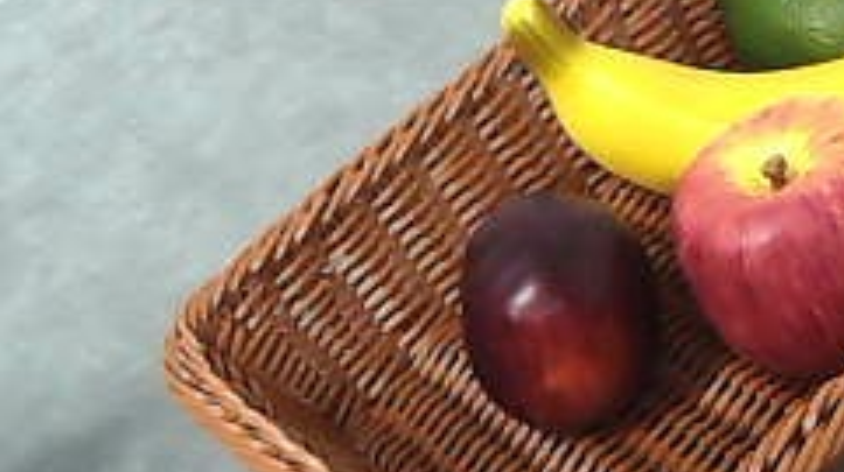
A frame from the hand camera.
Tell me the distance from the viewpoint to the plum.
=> 42.5 cm
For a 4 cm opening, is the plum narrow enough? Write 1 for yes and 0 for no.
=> 0
